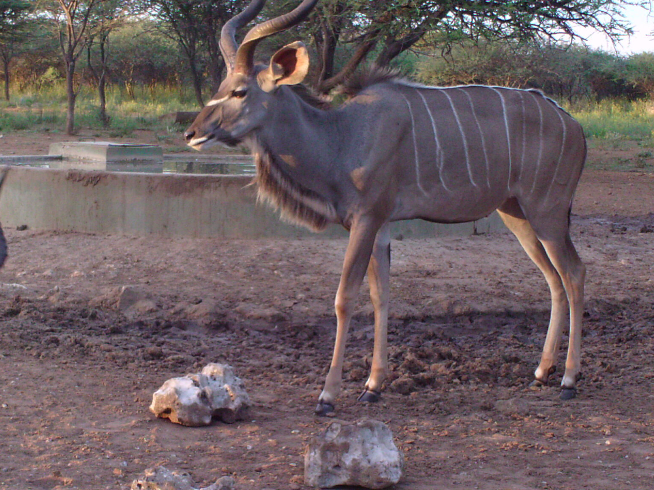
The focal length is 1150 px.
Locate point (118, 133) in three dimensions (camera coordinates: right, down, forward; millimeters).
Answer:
(-4587, -2454, 25384)

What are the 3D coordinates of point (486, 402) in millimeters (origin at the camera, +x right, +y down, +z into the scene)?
(868, 859, 6197)

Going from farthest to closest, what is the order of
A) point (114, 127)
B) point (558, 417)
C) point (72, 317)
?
point (114, 127) > point (72, 317) > point (558, 417)

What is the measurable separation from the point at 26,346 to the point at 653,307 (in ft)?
15.2

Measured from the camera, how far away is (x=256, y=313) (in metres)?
7.90

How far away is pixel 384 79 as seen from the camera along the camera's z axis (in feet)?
22.1

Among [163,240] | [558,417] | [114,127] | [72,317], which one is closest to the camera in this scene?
[558,417]

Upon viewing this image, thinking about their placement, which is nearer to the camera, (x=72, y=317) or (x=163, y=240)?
(x=72, y=317)

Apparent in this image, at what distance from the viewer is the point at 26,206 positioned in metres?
9.70

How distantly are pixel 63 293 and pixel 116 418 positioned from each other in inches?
107

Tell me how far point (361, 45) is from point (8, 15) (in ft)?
56.8

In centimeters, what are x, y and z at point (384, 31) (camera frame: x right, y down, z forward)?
(93, -349, 1910)

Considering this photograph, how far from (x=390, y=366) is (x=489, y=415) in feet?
3.28

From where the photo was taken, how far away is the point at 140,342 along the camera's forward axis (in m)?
7.21

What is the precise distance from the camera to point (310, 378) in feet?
21.7

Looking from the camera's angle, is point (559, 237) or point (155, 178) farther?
point (155, 178)

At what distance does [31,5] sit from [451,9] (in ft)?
53.6

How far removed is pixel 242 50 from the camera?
19.9ft

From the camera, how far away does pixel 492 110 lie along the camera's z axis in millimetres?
6706

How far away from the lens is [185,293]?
26.7 ft

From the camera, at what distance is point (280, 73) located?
6274 mm

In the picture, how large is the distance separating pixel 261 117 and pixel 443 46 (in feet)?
51.1

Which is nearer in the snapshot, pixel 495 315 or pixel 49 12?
pixel 495 315
